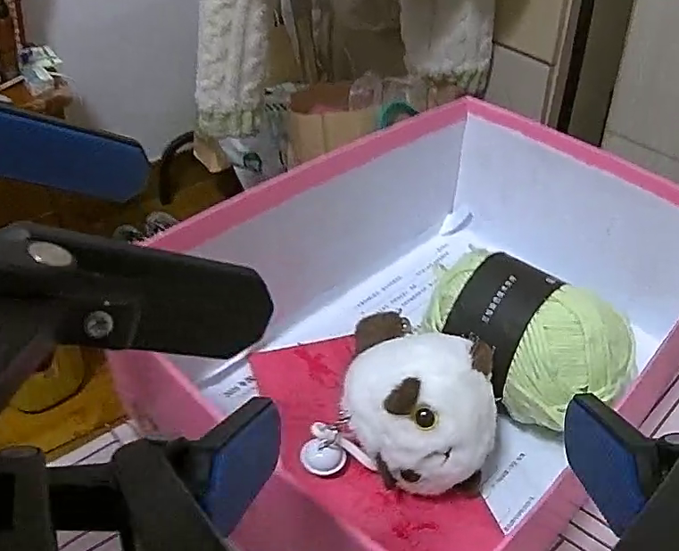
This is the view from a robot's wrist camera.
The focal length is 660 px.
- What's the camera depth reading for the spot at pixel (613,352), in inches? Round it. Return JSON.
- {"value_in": 13}
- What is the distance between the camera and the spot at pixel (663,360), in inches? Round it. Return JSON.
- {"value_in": 11}
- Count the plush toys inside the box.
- There is one plush toy inside the box.
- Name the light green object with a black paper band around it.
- It is a ball of yarn.
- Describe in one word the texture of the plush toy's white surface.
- Fluffy
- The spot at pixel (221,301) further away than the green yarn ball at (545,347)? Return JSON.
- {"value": false}
